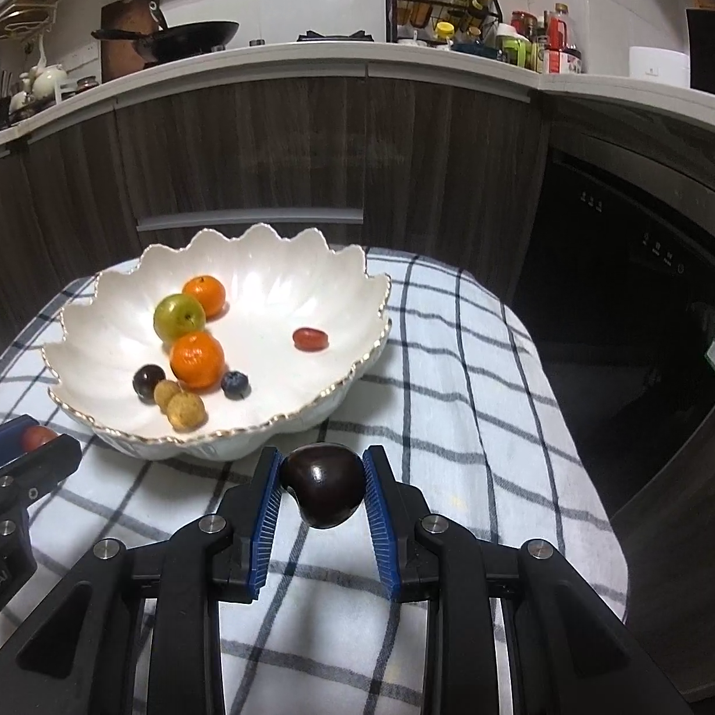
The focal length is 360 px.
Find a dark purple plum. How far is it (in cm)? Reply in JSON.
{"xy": [324, 491], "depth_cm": 10.5}
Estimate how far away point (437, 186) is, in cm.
69.3
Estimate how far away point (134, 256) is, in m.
0.87
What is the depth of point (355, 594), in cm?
16.0
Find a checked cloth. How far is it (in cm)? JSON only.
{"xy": [462, 424], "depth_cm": 23.4}
